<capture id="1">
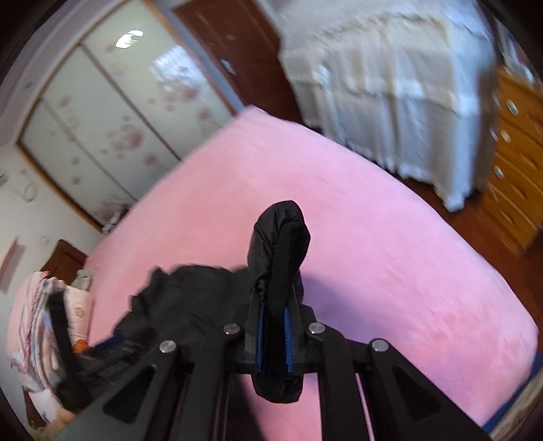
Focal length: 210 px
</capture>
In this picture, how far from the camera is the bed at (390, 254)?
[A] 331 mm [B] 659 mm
A
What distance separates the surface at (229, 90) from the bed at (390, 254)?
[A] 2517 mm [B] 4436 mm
A
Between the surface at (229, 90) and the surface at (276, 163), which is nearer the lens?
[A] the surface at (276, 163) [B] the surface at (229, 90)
A
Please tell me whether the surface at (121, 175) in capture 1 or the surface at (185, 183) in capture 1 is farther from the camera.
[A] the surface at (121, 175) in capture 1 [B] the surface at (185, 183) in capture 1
A
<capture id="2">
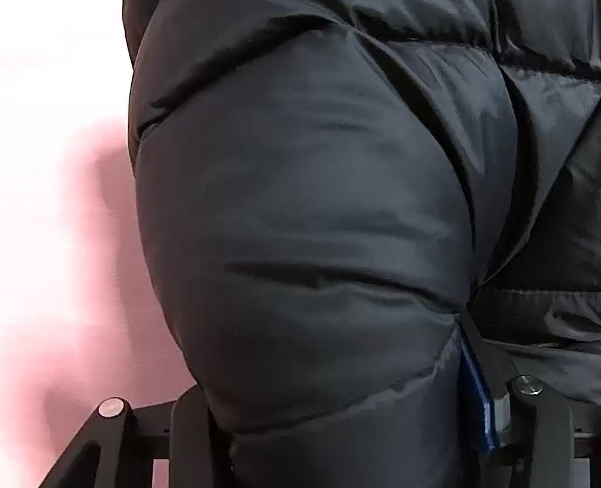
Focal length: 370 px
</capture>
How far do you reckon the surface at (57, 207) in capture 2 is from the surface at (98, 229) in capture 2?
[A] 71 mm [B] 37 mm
B
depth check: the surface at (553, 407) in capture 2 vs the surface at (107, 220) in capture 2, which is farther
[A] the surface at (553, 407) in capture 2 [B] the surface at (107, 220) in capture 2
B
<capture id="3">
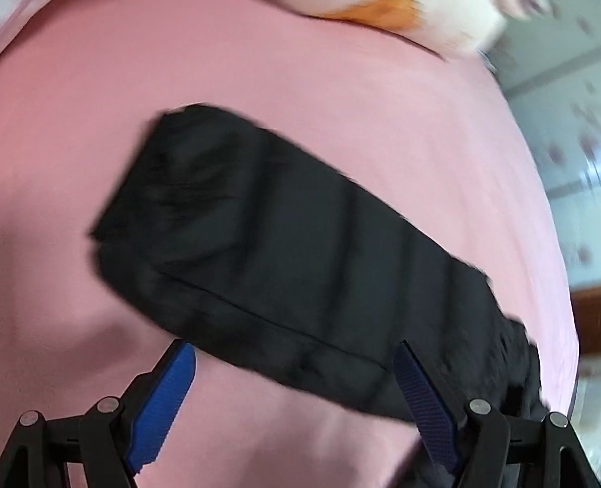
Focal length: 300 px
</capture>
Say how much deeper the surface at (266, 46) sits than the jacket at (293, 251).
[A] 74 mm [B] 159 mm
A
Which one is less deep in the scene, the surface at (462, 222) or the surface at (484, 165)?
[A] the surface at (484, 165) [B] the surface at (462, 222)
B
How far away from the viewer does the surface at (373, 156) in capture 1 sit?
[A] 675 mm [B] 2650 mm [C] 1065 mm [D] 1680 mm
C
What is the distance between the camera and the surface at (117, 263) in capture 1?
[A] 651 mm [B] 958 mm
B
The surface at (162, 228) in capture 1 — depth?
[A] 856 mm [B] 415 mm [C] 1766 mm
A
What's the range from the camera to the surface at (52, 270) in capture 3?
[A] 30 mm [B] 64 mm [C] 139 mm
C
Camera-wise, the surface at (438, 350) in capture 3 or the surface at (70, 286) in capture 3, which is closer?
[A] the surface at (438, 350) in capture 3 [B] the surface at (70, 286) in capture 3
B
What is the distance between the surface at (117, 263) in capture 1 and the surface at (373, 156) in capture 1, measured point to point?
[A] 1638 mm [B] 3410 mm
A
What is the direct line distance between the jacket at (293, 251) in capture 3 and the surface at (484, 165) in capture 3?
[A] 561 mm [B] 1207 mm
A
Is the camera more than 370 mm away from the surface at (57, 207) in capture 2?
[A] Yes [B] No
B
